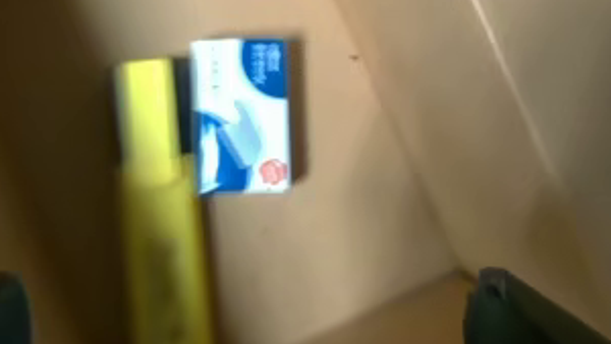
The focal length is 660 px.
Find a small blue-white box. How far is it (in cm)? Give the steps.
Location: (239, 64)
Endpoints: (241, 39), (241, 192)
Span in pixels = 192 − 39 = 153 px
True span ≈ 5.2 cm
Depth = focal length × true span / span in pixels = 660 × 5.2 / 153 = 22.4 cm
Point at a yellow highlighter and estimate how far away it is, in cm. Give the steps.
Location: (157, 172)
Endpoints: (124, 228), (199, 222)
Span in pixels = √((199 − 124)² + (228 − 222)²) = 75 px
True span ≈ 2.5 cm
Depth = focal length × true span / span in pixels = 660 × 2.5 / 75 = 22.0 cm
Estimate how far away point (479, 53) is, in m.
0.149
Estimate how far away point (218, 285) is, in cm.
23.5
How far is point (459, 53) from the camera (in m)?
0.160
